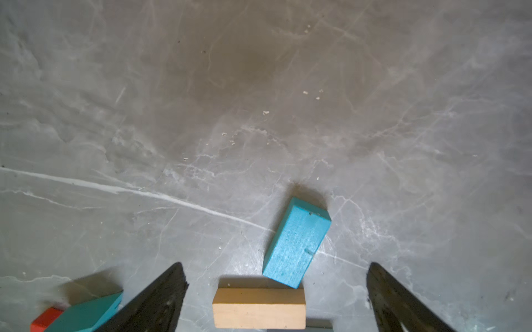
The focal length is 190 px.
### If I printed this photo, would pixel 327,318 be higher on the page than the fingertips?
No.

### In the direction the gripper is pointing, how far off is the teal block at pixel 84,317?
Roughly 2.1 centimetres ahead of the tips.

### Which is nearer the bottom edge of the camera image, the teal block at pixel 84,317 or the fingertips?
The teal block at pixel 84,317 is nearer the bottom of the camera image than the fingertips.

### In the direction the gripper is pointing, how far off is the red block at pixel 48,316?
Roughly 3.1 centimetres ahead of the tips.

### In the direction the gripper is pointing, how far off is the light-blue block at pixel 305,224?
Roughly 3.9 centimetres ahead of the tips.

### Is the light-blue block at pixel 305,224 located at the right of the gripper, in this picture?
yes

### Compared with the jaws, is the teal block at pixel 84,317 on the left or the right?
The teal block at pixel 84,317? left.

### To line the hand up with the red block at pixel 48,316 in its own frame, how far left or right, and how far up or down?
To line the gripper up with the red block at pixel 48,316 in its own frame, it should move 20.2 centimetres left and 10.4 centimetres down.

